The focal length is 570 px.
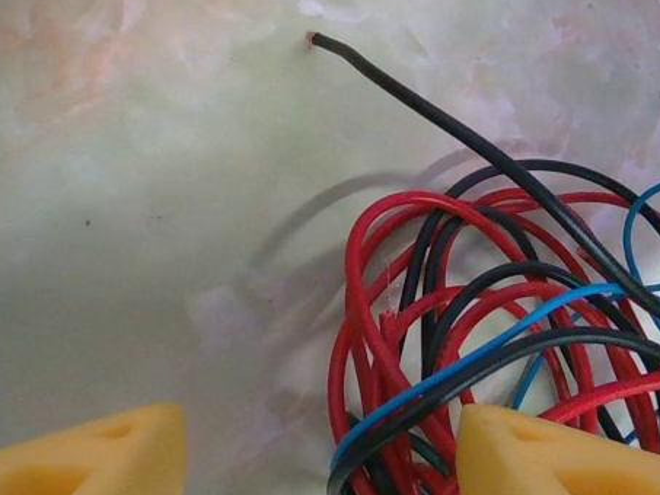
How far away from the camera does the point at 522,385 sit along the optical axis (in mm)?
158

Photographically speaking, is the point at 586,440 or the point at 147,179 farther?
the point at 147,179

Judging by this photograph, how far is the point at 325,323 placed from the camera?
14.0 cm

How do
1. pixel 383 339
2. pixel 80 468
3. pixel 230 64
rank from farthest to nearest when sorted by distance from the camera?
pixel 230 64 → pixel 383 339 → pixel 80 468

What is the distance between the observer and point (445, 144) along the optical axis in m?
0.164

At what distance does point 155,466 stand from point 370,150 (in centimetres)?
10.0

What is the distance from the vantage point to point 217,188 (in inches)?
5.34

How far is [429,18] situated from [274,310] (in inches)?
3.97

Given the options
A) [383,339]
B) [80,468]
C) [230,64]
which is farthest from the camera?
[230,64]

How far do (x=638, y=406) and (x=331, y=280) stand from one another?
80 millimetres

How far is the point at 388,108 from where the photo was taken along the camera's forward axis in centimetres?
15.9

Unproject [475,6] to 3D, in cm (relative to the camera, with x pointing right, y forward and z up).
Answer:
(4.6, 17.9, 7.7)

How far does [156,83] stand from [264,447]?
0.088 metres

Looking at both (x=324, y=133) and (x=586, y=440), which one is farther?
(x=324, y=133)

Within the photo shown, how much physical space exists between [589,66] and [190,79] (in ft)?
0.448

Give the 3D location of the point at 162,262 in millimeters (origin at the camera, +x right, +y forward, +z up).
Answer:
(-38, 128, -3)

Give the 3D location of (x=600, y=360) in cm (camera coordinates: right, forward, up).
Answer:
(7.9, 17.0, -3.3)

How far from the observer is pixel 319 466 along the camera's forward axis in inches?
5.26

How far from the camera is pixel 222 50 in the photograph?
5.60 inches

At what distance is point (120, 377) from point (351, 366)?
53mm

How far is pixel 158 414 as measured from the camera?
85 mm

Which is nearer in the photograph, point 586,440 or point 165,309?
point 586,440

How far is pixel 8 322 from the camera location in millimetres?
114
